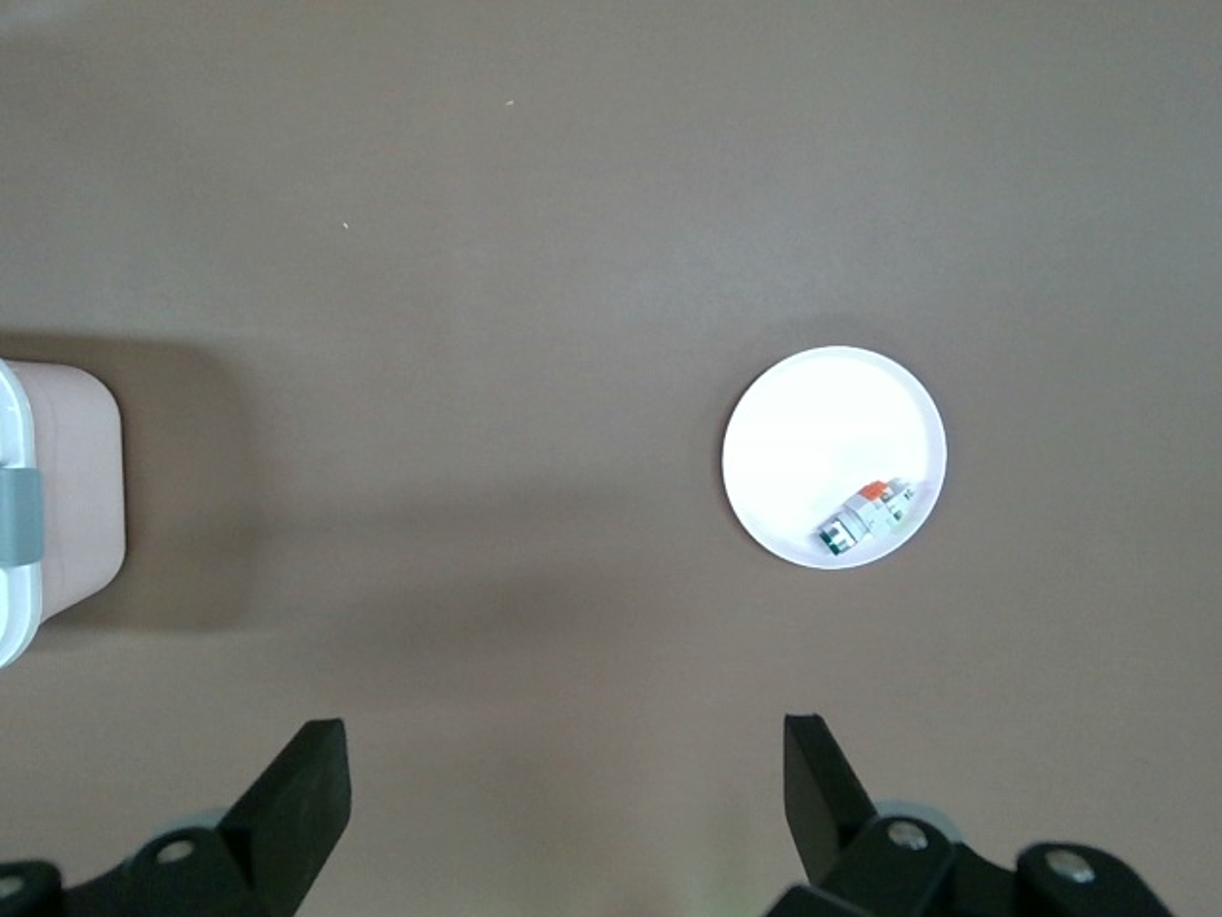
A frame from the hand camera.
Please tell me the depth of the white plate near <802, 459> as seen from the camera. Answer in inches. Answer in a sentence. From where the picture was taken, the white plate near <802, 459> is about 24.4 inches away.
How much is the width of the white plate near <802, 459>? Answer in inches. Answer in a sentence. Width-wise, the white plate near <802, 459> comes in at 7.3 inches.
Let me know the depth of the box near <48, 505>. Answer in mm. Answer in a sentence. The box near <48, 505> appears at a camera distance of 510 millimeters.
